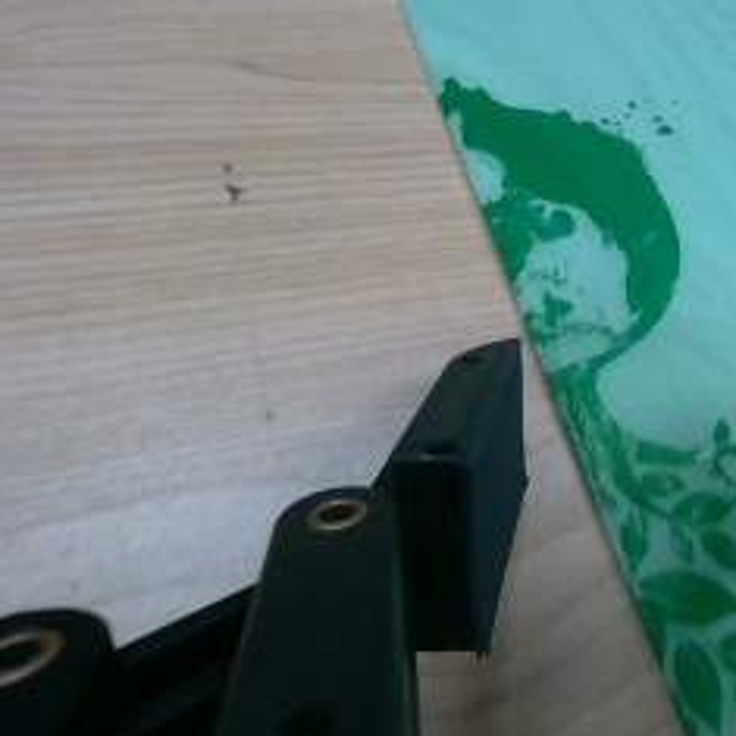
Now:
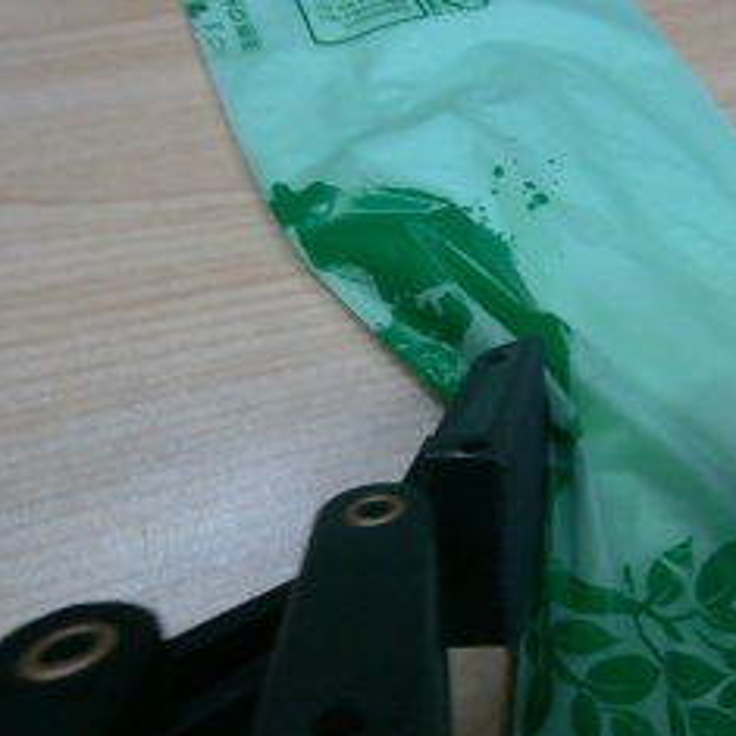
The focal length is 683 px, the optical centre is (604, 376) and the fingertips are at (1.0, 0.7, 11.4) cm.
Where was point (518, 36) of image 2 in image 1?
[650, 2]
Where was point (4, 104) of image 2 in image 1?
[254, 3]
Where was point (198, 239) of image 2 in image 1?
[413, 116]
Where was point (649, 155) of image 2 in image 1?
out of view
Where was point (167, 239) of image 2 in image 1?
[389, 114]
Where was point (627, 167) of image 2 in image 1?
[735, 111]
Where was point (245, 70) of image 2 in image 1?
out of view
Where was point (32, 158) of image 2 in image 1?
[280, 44]
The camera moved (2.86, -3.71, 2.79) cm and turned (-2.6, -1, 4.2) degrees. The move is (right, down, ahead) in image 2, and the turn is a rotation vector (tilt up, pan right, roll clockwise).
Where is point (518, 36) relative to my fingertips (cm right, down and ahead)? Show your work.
In image 1: (650, 2)
Lens distortion: small
Corrected for the turn = (650, 2) rotated by (2.6, 1, -4.2) degrees = (634, -43)
Shift in x = 634 - 518 = 116 px
Pixels from centre = 634 - 604 = 30 px
Depth = (focal length · move right - pixels from centre · move ahead) / shift = (683 · 2.86 - 30 · 2.79) / 116 = (1953.38 - 83.7) / 116 = 1869.68 / 116 = 16.1 cm
Right of the camera = (x - centre x) · depth / focal length = (518 - 604) · 16.1 / 683 = -2.0 cm
Down from the camera = (y - centre y) · depth / focal length = (36 - 376) · 16.1 / 683 = -8.0 cm
From the fingertips = (right, down, depth) - fingertips = (-2.0, -8.0, 16.1) - (1.0, 0.7, 11.4) = (-3.0, -8.7, 4.7) cm
Between the fingers? no
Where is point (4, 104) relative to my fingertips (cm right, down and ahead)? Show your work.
In image 1: (254, 3)
Lens distortion: small
Corrected for the turn = (254, 3) rotated by (2.6, 1, -4.2) degrees = (232, -8)
Shift in x = 232 - 4 = 228 px
Pixels from centre = 232 - 604 = -372 px
Depth = (focal length · move right - pixels from centre · move ahead) / shift = (683 · 2.86 - (-372) · 2.79) / 228 = (1953.38 - (-1037.88)) / 228 = 2991.26 / 228 = 13.1 cm
Right of the camera = (x - centre x) · depth / focal length = (4 - 604) · 13.1 / 683 = -11.5 cm
Down from the camera = (y - centre y) · depth / focal length = (104 - 376) · 13.1 / 683 = -5.2 cm
From the fingertips = (right, down, depth) - fingertips = (-11.5, -5.2, 13.1) - (1.0, 0.7, 11.4) = (-12.5, -5.9, 1.7) cm
Between the fingers? no
